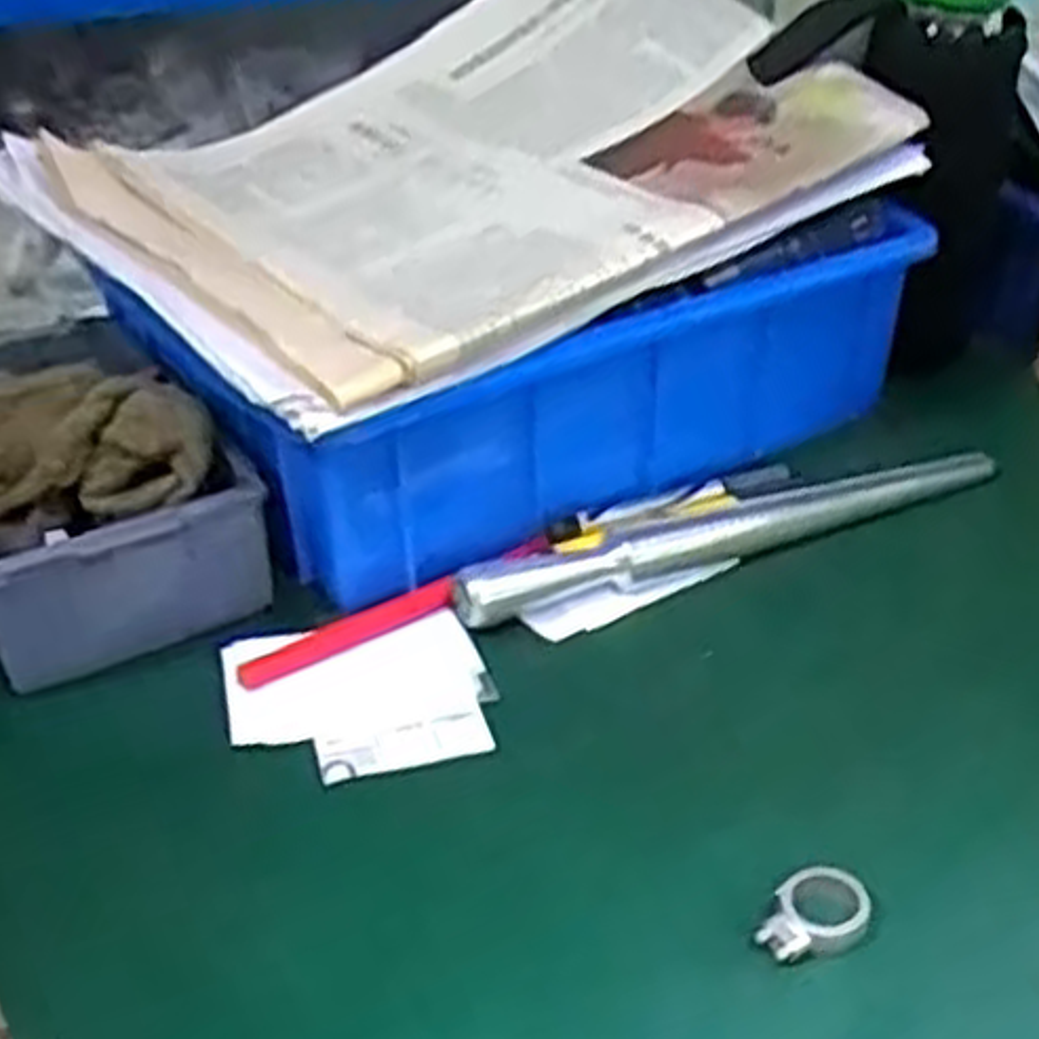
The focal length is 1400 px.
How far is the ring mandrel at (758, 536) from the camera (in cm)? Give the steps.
Opposite edges: (453, 602), (989, 457)
Actual size ≈ 21.0 cm
Size in pixels = sqrt((989 - 453)^2 + (602 - 457)^2) = 555 px
Depth = focal length * actual size / size in pixels = 1400 * 21.0 / 555 = 53.0 cm
